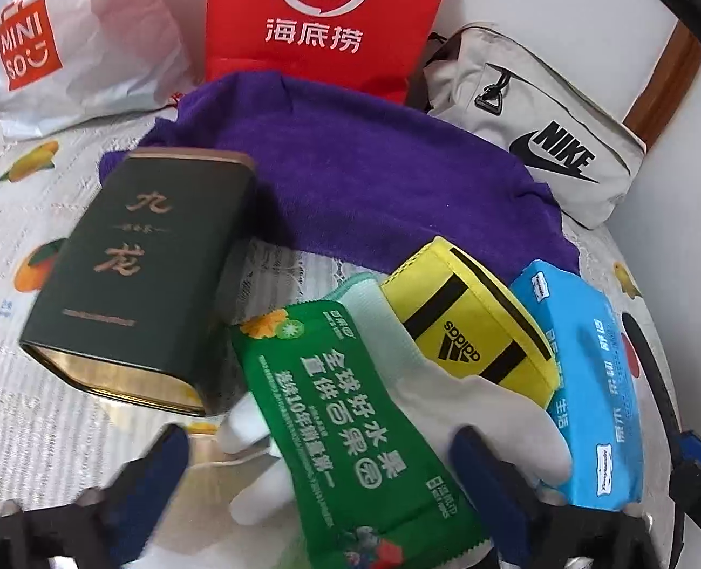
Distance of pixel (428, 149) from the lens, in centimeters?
33.5 centimeters.
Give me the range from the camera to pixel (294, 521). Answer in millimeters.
96 millimeters.
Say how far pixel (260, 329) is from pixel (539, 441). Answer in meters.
0.125 meters.
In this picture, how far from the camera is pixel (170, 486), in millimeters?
74 millimeters.
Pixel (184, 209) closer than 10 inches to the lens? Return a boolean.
True
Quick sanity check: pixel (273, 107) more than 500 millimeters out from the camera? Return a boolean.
False
